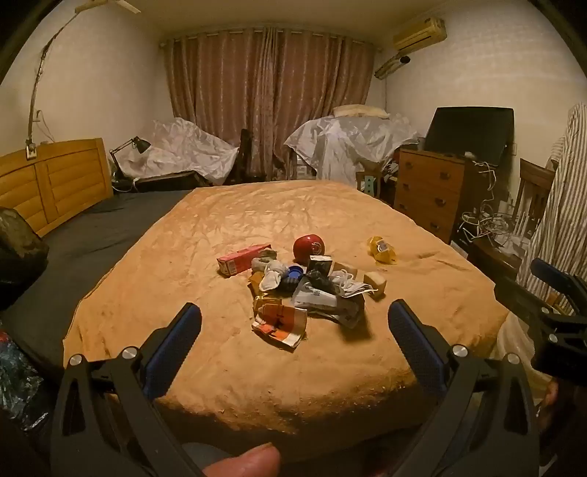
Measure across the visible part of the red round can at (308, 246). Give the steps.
Actual span ≈ 7.7 cm
Opposite edges: (294, 257), (321, 238)
Span in the image = √((321 − 294)² + (257 − 238)²) = 33 px
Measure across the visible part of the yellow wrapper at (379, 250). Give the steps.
Actual span ≈ 8.2 cm
Opposite edges: (369, 240), (393, 262)
Span in the image = √((393 − 369)² + (262 − 240)²) = 33 px
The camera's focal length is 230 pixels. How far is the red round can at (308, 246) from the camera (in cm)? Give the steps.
Depth = focal length × actual span / span in the image = 230 × 7.7 / 33 = 53.7 cm
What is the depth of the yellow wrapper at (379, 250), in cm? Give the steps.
Depth = focal length × actual span / span in the image = 230 × 8.2 / 33 = 57.2 cm
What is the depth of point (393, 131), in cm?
191.1
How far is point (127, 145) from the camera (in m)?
1.358
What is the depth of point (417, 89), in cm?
171.0
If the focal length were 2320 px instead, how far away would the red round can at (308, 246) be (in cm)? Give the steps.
Depth = focal length × actual span / span in the image = 2320 × 7.7 / 33 = 541.3 cm
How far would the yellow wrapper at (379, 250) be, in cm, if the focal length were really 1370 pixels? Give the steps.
Depth = focal length × actual span / span in the image = 1370 × 8.2 / 33 = 340.4 cm
